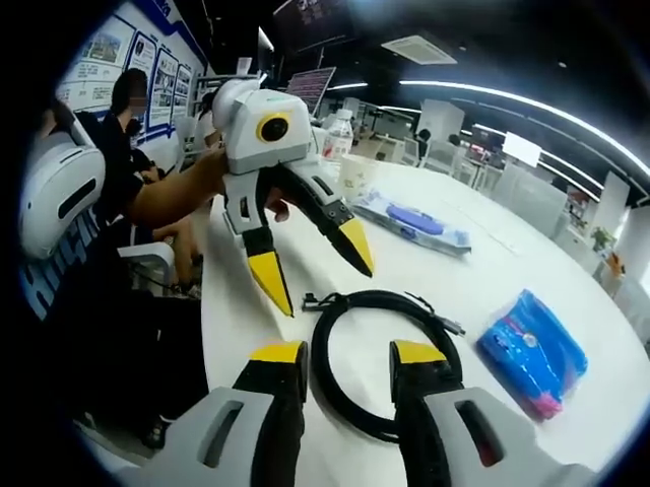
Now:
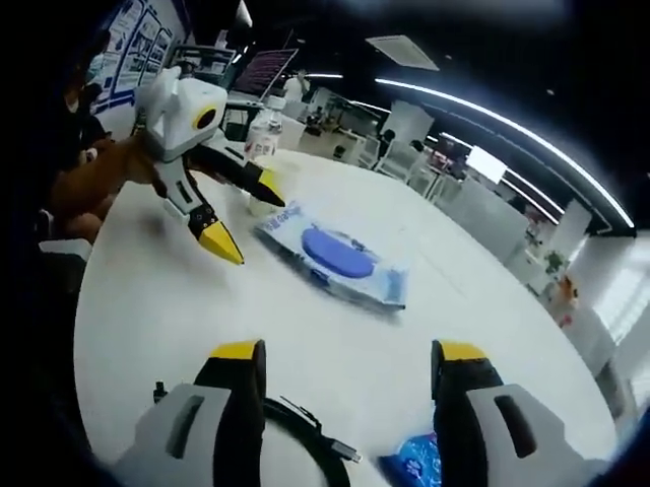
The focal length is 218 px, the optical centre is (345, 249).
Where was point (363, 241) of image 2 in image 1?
[430, 214]
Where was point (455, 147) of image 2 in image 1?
[490, 137]
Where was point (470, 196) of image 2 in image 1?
[511, 180]
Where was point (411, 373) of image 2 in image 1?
[485, 294]
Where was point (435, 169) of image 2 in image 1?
[475, 162]
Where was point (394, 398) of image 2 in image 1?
[477, 307]
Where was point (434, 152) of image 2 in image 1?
[471, 146]
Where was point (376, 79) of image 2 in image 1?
[401, 82]
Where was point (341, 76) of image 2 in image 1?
[366, 84]
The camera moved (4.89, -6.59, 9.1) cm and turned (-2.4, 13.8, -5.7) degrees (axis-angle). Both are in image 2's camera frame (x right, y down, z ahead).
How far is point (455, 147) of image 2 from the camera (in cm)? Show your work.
In image 1: (490, 137)
Lens distortion: too large to triangulate
Depth by eye ≈ 314.9 cm
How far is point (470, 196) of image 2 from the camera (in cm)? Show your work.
In image 1: (511, 180)
Lens distortion: too large to triangulate
Depth by eye ≈ 105.9 cm
